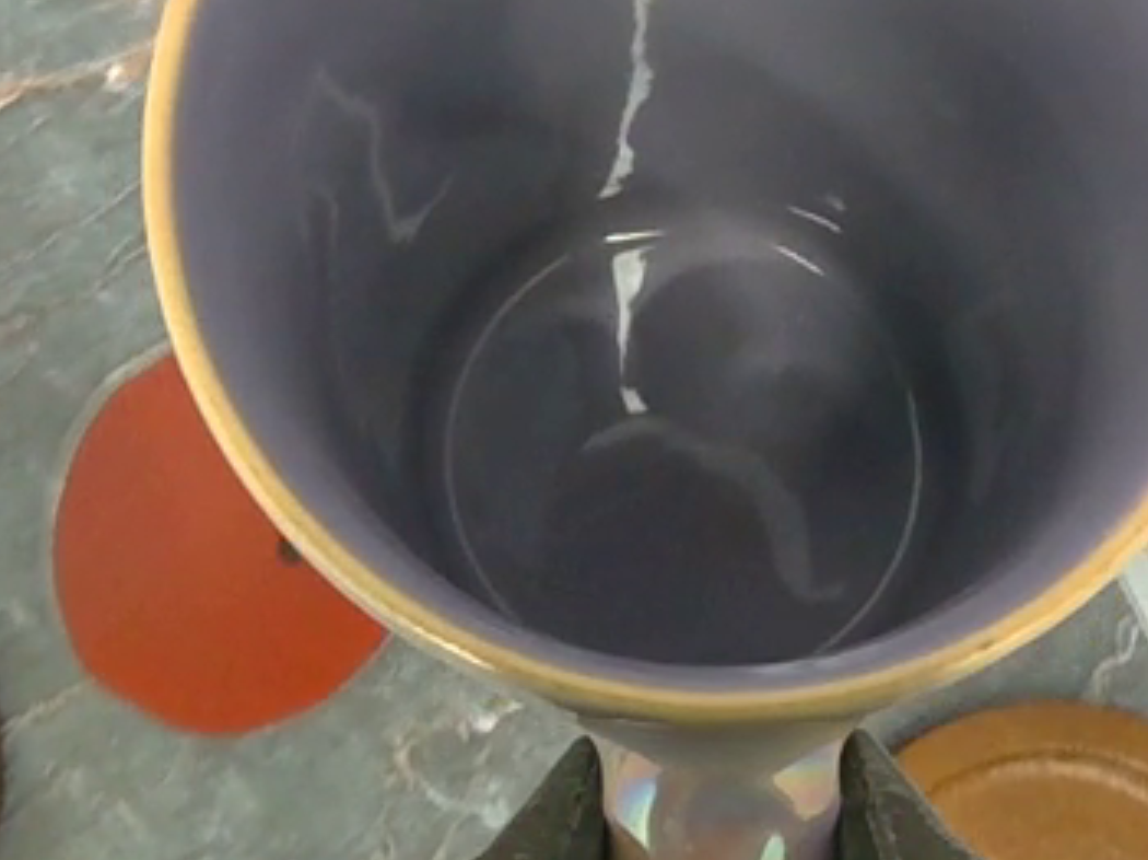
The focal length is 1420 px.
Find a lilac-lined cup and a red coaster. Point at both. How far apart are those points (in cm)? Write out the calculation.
Lilac-lined cup: pixel (700, 270), depth ≈ 16.2 cm
Red coaster: pixel (198, 546), depth ≈ 29.6 cm
Gap in the image plane ≈ 11.2 cm
Depth gap = 29.6 - 16.2 = 13.4 cm
Distance = sqrt(gap in the image plane^2 + depth gap^2) = sqrt(11.2^2 + 13.4^2) = 17.5 cm
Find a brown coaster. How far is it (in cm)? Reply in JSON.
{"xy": [1097, 838], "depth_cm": 29.5}
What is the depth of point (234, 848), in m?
0.29
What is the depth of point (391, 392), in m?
0.14
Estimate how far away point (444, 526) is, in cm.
15.2
